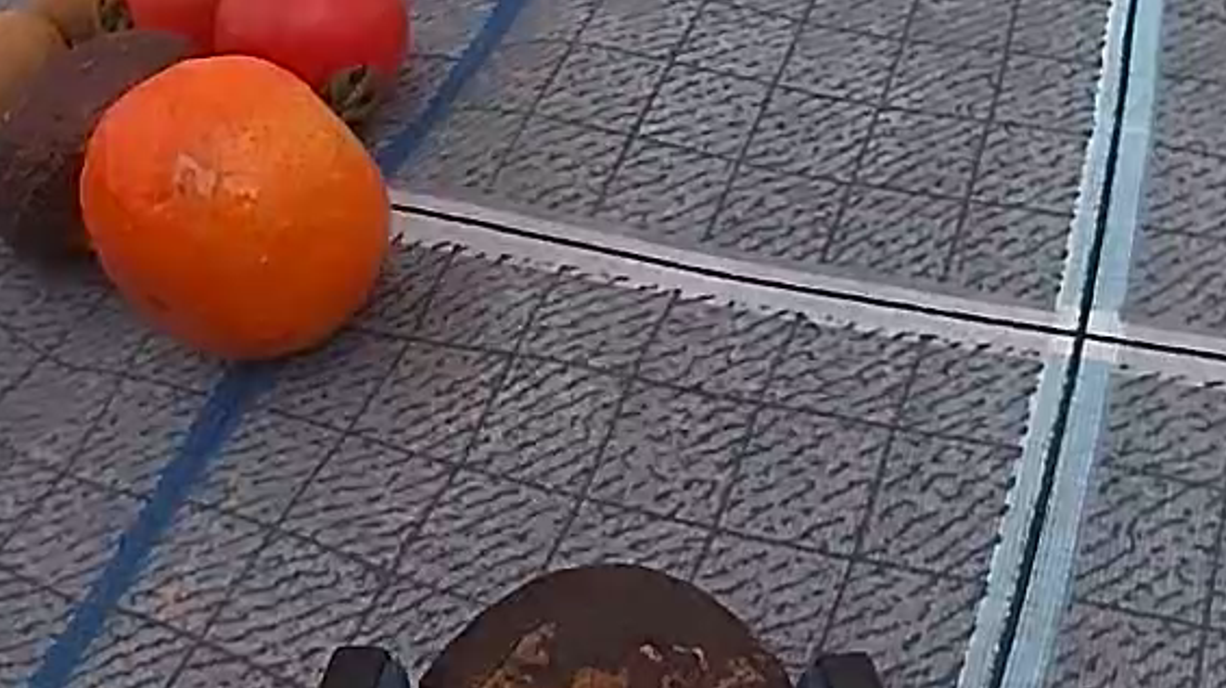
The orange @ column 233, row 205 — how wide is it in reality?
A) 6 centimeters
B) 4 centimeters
B
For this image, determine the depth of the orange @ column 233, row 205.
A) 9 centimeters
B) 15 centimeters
B
